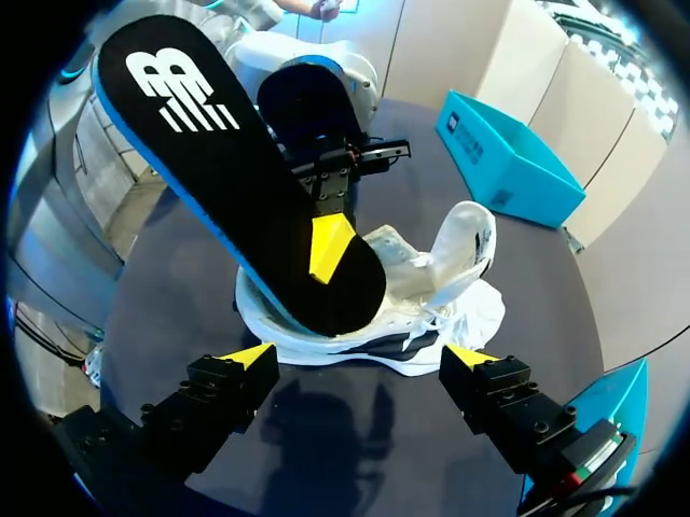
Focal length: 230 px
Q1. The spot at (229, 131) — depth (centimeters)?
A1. 7.3 cm.

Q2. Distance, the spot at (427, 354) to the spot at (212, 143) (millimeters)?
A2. 230 mm.

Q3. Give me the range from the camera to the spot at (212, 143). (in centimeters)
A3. 6.6 cm.

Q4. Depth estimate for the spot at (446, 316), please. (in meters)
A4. 0.182 m.

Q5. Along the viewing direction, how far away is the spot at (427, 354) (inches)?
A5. 8.0 in.

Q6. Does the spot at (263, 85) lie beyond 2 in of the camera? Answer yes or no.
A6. Yes.

